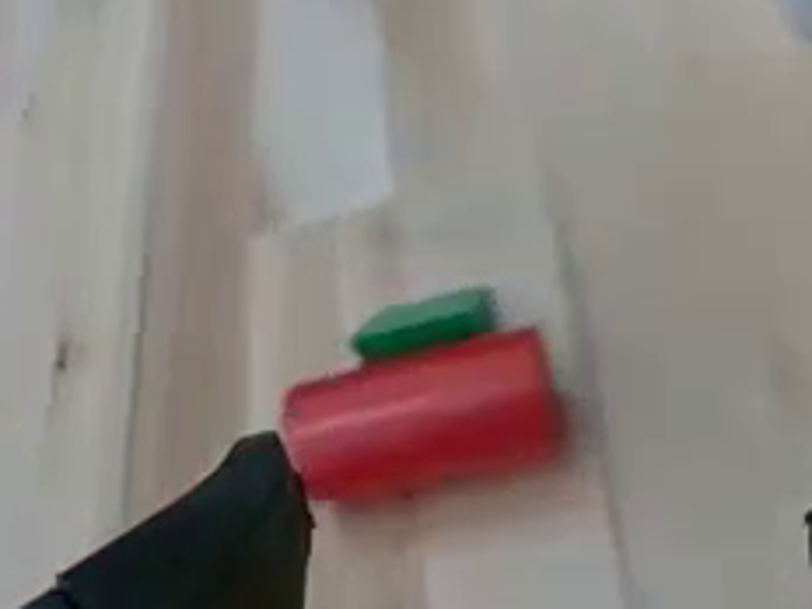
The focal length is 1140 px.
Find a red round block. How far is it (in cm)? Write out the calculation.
Position in the image: (414, 418)
Edge pixels: (406, 356), (438, 489)
Size in pixels = √((438 - 406)² + (489 - 356)²) = 137 px
Physical size ≈ 3.2 cm
Depth = focal length · physical size / size in pixels = 1140 · 3.2 / 137 = 26.6 cm
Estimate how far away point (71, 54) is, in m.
0.416
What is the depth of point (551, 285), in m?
0.300
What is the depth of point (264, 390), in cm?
30.4
